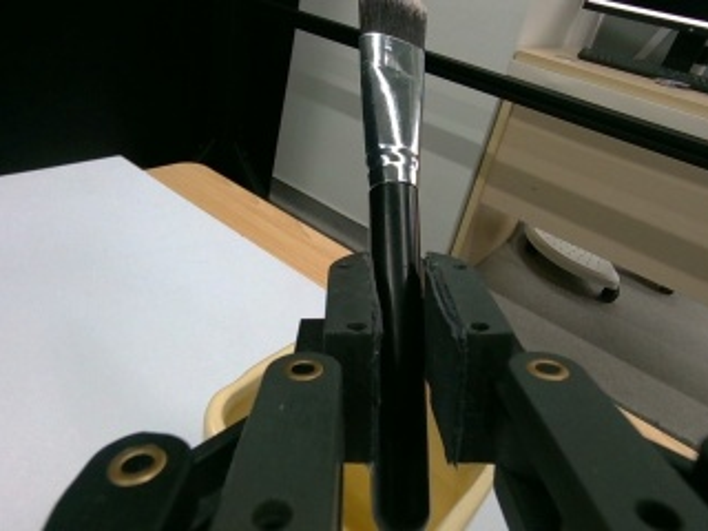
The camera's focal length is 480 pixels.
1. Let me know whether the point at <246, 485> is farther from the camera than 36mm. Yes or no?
Yes.
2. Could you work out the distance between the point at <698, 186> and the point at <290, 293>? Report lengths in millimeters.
~1097mm.
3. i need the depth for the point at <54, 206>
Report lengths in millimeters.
~421mm.
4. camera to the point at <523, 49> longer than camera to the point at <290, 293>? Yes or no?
Yes.
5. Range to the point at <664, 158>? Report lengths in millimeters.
~1096mm.
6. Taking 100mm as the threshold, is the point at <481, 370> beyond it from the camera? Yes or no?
No.
